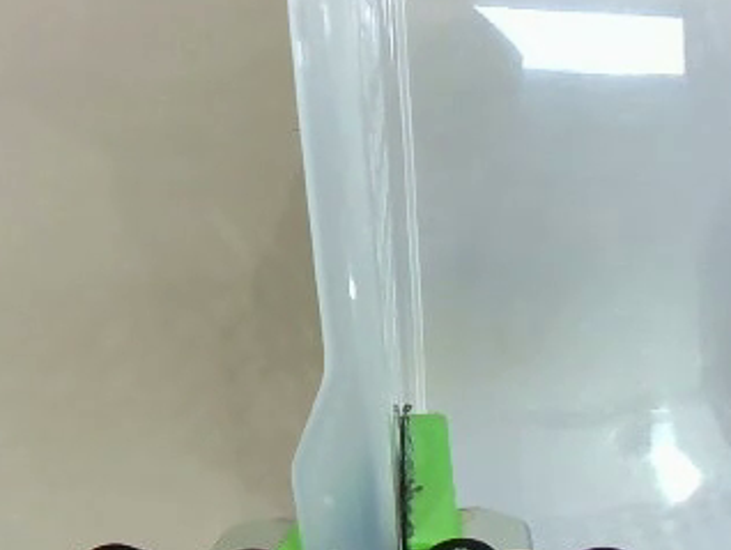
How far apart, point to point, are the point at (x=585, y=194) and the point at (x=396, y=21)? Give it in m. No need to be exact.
The distance is about 0.05 m.

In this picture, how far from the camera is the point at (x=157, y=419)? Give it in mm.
It's roughly 205 mm from the lens.

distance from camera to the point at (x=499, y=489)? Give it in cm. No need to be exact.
About 20 cm.

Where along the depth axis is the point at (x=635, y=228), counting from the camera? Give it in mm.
It's roughly 175 mm from the lens.

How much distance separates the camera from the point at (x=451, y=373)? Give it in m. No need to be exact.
Around 0.19 m.

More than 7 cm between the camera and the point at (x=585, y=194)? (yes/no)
yes

